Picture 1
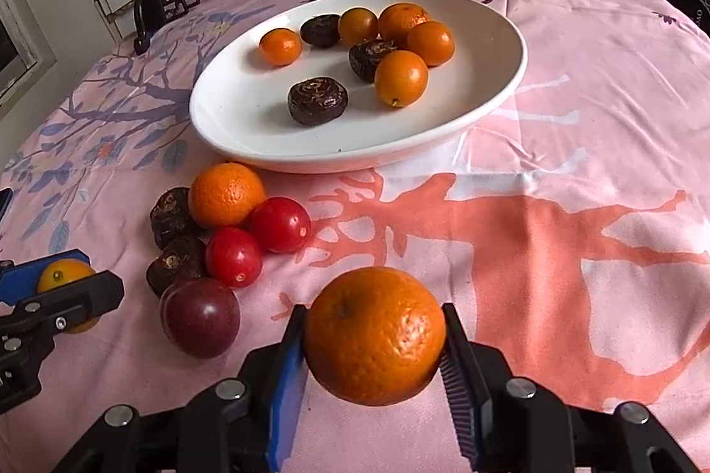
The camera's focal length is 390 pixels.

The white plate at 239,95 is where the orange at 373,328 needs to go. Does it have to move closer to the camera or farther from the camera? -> farther
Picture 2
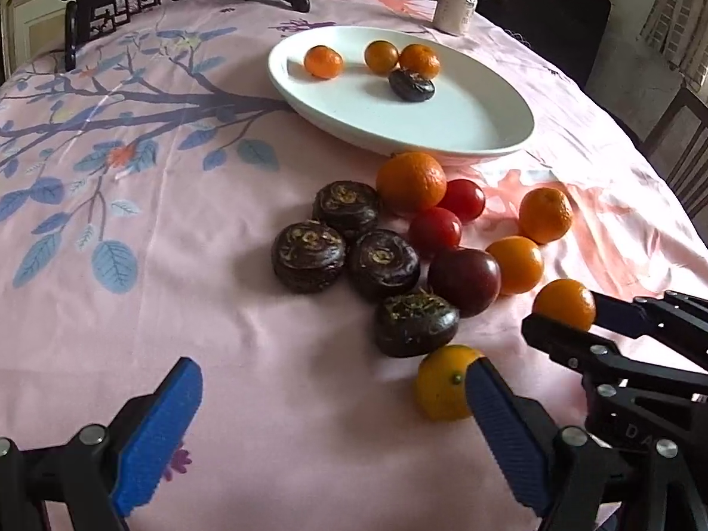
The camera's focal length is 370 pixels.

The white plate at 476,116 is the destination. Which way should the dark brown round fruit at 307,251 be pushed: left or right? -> right
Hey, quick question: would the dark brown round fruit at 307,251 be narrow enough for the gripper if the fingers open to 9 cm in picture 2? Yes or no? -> yes
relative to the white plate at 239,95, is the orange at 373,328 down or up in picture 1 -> down
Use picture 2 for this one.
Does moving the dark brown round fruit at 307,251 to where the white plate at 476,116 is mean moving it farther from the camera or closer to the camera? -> farther
